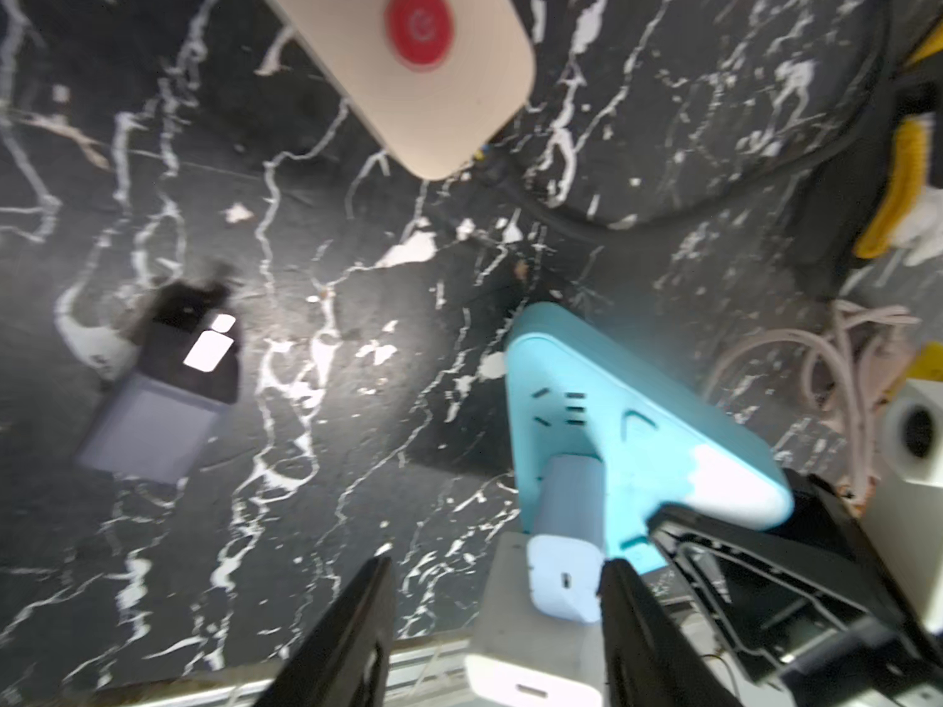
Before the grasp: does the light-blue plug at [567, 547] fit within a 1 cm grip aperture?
no
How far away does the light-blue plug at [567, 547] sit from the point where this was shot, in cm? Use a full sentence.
The distance between the lens and the light-blue plug at [567, 547] is 14.6 cm.
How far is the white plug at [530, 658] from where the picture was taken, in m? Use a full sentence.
The white plug at [530, 658] lies at roughly 0.156 m from the camera.
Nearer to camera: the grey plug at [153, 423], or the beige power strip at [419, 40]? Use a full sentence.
The nearer to the camera, of the grey plug at [153, 423] and the beige power strip at [419, 40], is the beige power strip.
